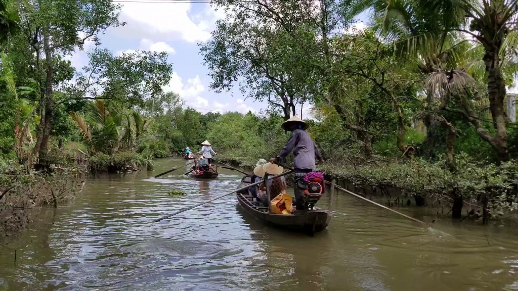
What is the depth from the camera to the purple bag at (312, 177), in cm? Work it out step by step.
Opposite edges: (302, 177), (323, 177)
Real span across the view ≈ 36.4 cm
Apparent span = 323 − 302 = 21 px
Focal length ≈ 380 px
Distance from the camera = focal length × real span ÷ apparent span = 380 × 36.4 ÷ 21 = 658.7 cm
